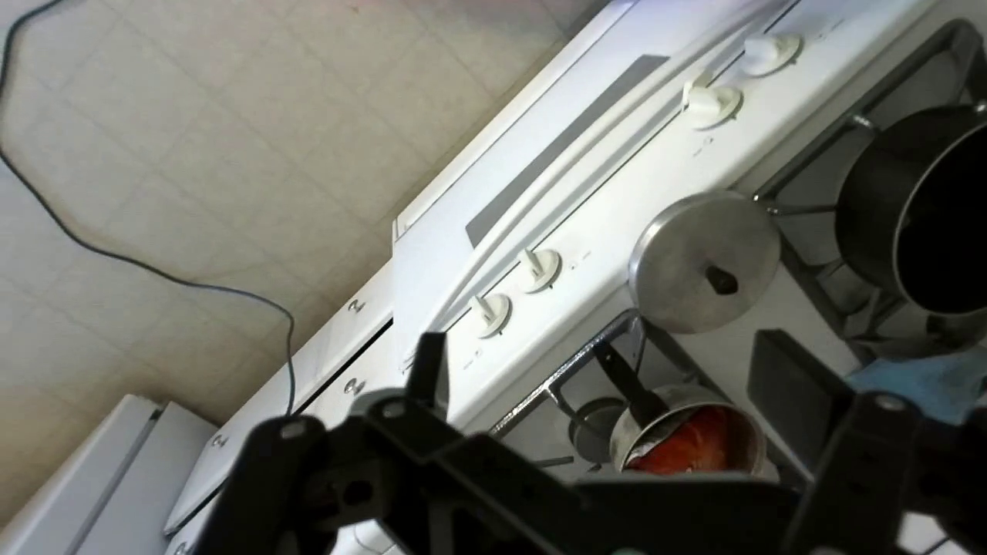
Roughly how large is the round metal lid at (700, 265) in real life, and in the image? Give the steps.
True size ≈ 15.0 cm
Opposite edges: (662, 328), (745, 195)
Size in pixels = √((745 − 662)² + (328 − 195)²) = 157 px
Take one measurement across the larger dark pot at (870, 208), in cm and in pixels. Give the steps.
True size ≈ 16.8 cm
Opposite edges: (911, 115), (911, 302)
Size in pixels = 302 − 115 = 187 px
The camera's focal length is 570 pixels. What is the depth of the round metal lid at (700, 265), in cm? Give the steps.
Depth = focal length × true size ÷ size in pixels = 570 × 15.0 ÷ 157 = 54.5 cm
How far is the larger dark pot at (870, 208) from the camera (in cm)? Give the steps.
Depth = focal length × true size ÷ size in pixels = 570 × 16.8 ÷ 187 = 51.2 cm
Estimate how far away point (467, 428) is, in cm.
61.2
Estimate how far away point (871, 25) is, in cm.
52.3
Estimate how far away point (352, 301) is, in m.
1.447
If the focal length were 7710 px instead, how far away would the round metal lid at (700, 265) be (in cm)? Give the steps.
Depth = focal length × true size ÷ size in pixels = 7710 × 15.0 ÷ 157 = 736.6 cm
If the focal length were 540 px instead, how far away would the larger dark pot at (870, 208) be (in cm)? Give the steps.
Depth = focal length × true size ÷ size in pixels = 540 × 16.8 ÷ 187 = 48.5 cm
